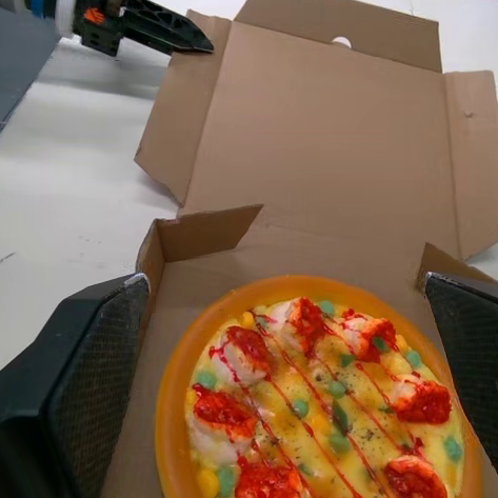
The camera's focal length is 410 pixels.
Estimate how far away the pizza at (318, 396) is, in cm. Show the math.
True span ~ 14.0 cm
Edge pixels: (185, 396), (451, 396)
Span in the image = 451 - 185 = 266 px
Depth = focal length * true span / span in the image = 410 * 14.0 / 266 = 21.6 cm
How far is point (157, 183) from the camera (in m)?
0.296
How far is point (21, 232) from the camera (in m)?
0.257
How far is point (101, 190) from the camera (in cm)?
28.5
